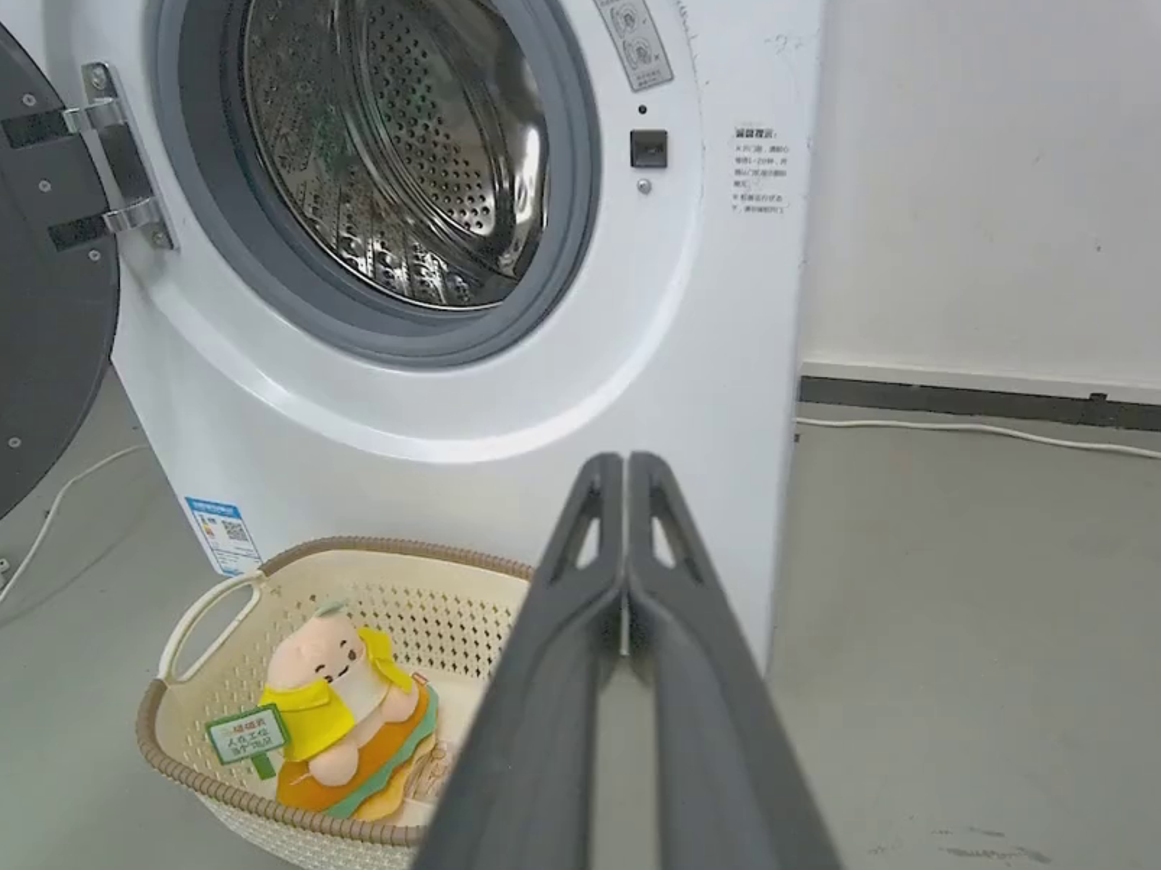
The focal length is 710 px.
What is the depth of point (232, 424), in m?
0.646
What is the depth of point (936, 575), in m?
0.772
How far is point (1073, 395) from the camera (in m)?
0.940
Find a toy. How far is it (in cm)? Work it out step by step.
Position in the image: (357, 711)
Opposite edges: (266, 676), (416, 764)
Size in pixels = sqrt((416 - 266)^2 + (764 - 676)^2) = 174 px
True size ≈ 13.9 cm
Depth = focal length * true size / size in pixels = 710 * 13.9 / 174 = 56.7 cm
